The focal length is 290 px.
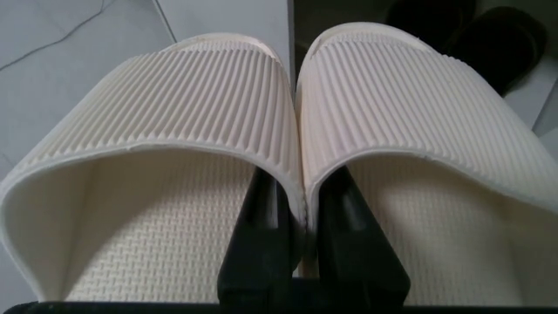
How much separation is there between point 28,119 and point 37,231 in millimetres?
1139

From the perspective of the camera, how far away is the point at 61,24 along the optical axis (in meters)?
1.156

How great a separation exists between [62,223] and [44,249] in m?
0.010

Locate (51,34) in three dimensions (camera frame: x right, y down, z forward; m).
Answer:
(-0.884, -0.471, 1.134)

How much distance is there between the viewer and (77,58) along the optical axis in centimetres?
106.0

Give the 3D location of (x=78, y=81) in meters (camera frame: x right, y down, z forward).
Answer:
(-0.695, -0.254, 1.007)

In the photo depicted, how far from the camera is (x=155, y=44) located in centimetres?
104.3

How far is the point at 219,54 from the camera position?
5.37 inches

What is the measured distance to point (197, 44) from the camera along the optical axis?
16.5cm

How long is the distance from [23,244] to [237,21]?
0.358 meters

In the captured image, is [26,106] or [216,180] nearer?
[216,180]

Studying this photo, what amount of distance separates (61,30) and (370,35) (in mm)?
1396

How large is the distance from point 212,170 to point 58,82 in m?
1.183

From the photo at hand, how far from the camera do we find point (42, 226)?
4.09 inches

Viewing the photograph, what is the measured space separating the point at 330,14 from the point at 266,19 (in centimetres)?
15.6

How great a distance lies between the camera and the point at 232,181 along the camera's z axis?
0.416 feet

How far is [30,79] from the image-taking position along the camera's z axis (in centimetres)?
103.5

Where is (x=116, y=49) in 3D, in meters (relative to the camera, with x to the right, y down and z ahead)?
(-0.588, -0.386, 1.058)

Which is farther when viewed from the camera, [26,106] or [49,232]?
[26,106]

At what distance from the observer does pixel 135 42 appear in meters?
1.063
